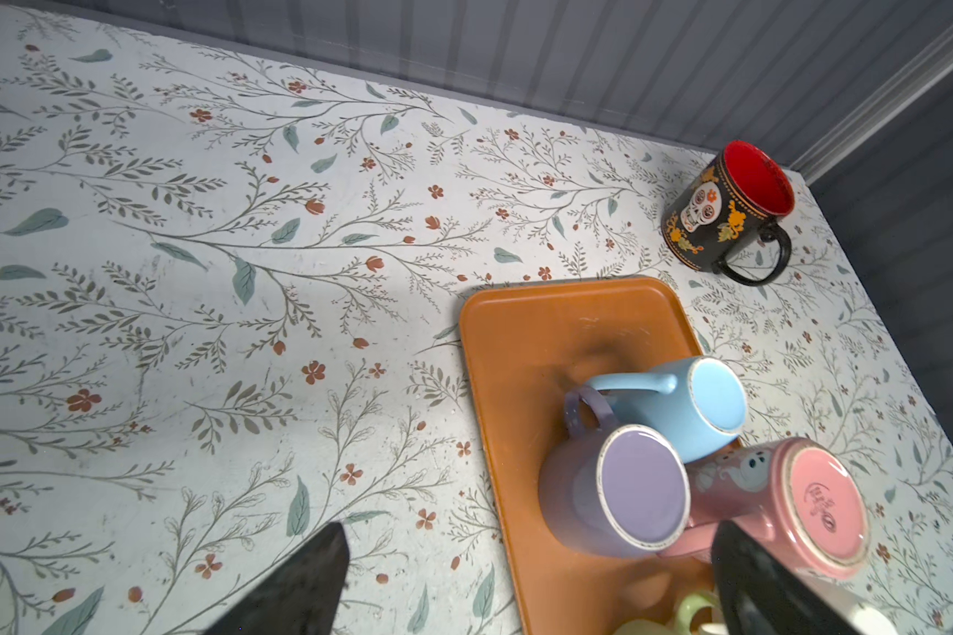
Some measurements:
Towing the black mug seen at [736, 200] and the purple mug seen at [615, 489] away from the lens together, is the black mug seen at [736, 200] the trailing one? no
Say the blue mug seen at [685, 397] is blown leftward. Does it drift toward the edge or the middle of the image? the middle
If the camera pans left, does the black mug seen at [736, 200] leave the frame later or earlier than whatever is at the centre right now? earlier
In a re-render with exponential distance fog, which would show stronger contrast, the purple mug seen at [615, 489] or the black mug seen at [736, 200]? the purple mug
